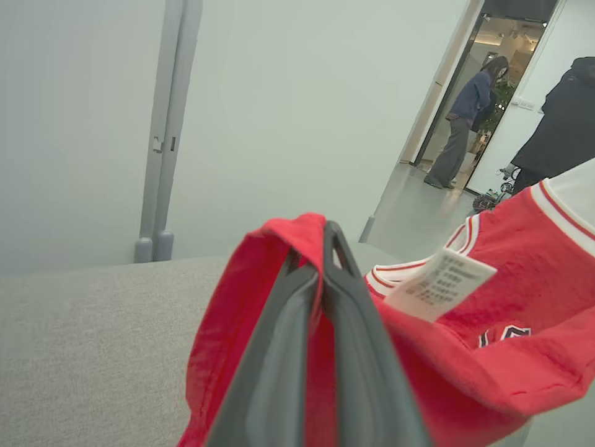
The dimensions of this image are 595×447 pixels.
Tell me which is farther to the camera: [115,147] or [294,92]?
[294,92]

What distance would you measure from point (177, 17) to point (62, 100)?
258mm

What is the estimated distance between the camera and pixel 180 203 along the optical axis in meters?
0.775

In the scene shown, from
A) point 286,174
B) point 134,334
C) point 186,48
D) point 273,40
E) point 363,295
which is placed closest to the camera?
point 363,295

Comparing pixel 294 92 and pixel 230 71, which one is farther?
pixel 294 92

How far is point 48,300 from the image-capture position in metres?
0.372

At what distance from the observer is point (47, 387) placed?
284 mm

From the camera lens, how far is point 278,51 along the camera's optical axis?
28.12 inches

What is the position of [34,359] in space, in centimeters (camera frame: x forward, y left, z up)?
(30.1, 26.5, -13.7)

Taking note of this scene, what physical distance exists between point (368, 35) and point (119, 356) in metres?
0.943

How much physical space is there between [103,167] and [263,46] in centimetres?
44.1

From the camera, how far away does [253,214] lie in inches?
37.05

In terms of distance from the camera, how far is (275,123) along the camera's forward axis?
817 millimetres

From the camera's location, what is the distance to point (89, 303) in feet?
1.262

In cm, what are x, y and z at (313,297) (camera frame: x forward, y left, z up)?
(7.6, -0.4, -1.8)

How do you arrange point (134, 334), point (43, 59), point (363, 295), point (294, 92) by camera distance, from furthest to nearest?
point (294, 92) > point (43, 59) > point (134, 334) > point (363, 295)

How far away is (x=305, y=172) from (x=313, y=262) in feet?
3.009

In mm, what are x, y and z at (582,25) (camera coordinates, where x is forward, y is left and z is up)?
(2948, -3112, 2161)

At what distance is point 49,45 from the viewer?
47.3cm

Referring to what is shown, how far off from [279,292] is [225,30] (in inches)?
27.99

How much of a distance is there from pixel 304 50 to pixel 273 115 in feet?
0.587

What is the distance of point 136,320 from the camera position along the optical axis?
38.2cm
